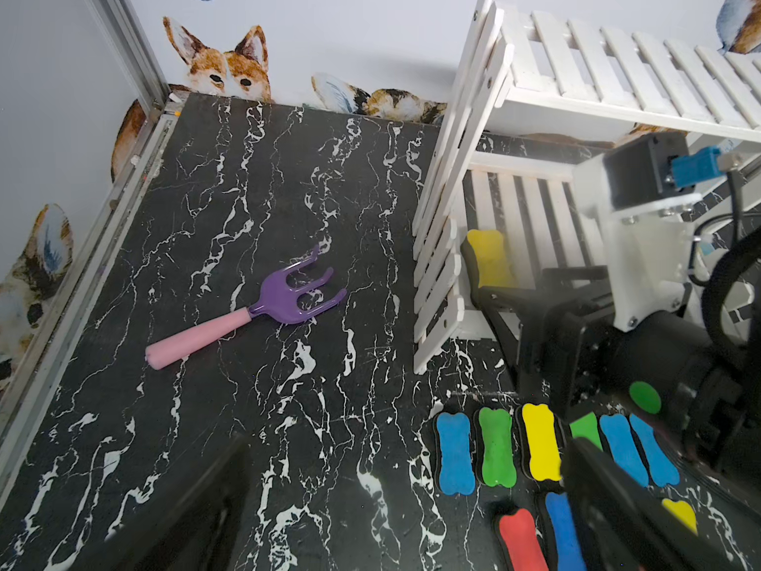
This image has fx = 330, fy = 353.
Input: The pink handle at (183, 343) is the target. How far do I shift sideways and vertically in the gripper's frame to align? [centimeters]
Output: To center the pink handle at (183, 343) on the tool axis, the gripper moves 23.7 centimeters left and 13.7 centimeters down.
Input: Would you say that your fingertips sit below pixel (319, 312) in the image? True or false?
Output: True.
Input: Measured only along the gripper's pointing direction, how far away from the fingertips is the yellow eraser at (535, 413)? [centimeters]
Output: Moving straight along its axis, the tool tip reaches the level of the yellow eraser at (535, 413) after 20.4 centimeters.
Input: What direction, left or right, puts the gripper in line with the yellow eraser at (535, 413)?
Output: To bring the tool in line with the yellow eraser at (535, 413), nudge it right.
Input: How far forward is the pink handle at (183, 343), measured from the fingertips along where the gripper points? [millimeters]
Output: Along where the gripper points, the separation between its tips and the pink handle at (183, 343) is 216 millimeters.
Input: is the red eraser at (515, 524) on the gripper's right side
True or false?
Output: True
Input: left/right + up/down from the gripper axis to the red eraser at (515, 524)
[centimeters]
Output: In the gripper's own frame, pointing the fingers straight at the red eraser at (515, 524) calls for a shift of 10.5 centimeters right and 26.8 centimeters down.
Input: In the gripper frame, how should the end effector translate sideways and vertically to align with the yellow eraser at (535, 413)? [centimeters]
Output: The in-plane displacement from the gripper axis to the yellow eraser at (535, 413) amounts to 14.5 centimeters right and 22.1 centimeters down.
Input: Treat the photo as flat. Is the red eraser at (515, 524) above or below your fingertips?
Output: In the photo, the red eraser at (515, 524) is below the fingertips.
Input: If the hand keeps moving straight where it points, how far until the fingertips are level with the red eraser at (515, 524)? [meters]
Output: The along-axis distance from the fingertips to the red eraser at (515, 524) works out to 0.120 meters.
